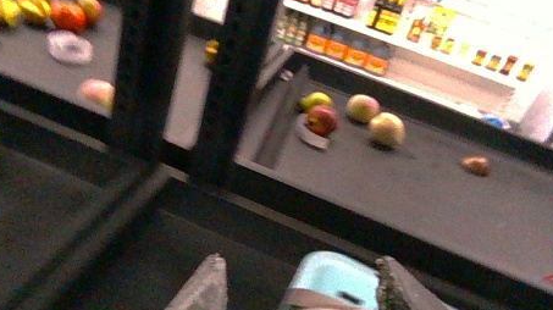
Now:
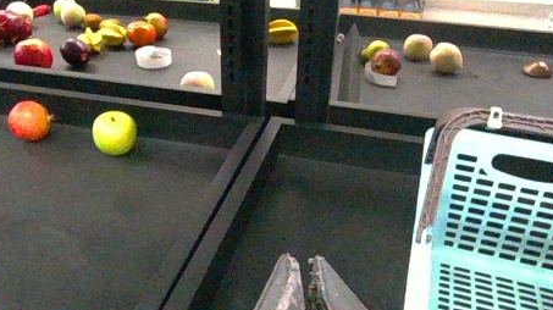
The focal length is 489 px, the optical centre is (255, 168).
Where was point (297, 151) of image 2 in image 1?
[184, 212]
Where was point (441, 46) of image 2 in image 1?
[384, 116]
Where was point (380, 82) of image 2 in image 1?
[309, 140]
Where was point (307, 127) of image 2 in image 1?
[198, 189]
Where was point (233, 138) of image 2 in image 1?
[110, 178]
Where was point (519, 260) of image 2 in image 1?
out of view
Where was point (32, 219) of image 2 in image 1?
out of view
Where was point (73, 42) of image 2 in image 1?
out of view
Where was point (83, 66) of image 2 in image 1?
out of view
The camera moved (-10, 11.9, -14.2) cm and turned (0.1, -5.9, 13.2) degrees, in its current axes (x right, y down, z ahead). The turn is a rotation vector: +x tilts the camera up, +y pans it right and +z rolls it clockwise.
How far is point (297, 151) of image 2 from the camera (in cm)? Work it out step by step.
Same point in image 1: (184, 212)
Lens distortion: small
Without the rotation = (184, 212) rotated by (-0.1, 5.9, -13.2) degrees = (246, 222)
Shift in y = 222 − 151 = 71 px
Pixels from centre = 222 − 168 = 54 px
Depth = (focal length × move down − pixels from centre × move ahead) ÷ shift = (489 × 11.9 − 54 × (-14.2)) ÷ 71 = (5819.1 − (-766.8)) ÷ 71 = 6585.9 ÷ 71 = 92.8 cm
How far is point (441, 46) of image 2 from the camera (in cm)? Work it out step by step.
Same point in image 1: (384, 116)
Lens distortion: small
Without the rotation = (384, 116) rotated by (-0.1, 5.9, -13.2) degrees = (423, 80)
Shift in y = 80 − 46 = 34 px
Pixels from centre = 80 − 168 = -88 px
Depth = (focal length × move down − pixels from centre × move ahead) ÷ shift = (489 × 11.9 − (-88) × (-14.2)) ÷ 34 = (5819.1 − 1249.6) ÷ 34 = 4569.5 ÷ 34 = 134.4 cm
